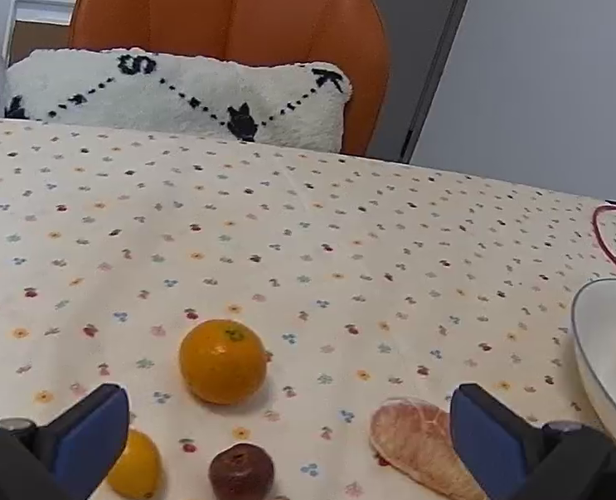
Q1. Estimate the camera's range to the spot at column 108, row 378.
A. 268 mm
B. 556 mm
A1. A.

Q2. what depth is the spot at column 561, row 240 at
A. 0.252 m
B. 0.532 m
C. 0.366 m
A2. B.

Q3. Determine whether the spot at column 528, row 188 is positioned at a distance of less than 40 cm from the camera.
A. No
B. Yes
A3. A.

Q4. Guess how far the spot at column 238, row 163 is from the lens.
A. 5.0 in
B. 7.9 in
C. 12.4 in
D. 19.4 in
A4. D.

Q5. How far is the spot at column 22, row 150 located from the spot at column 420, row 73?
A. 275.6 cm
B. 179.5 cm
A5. B.

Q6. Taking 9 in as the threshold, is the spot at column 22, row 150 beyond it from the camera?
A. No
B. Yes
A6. B.

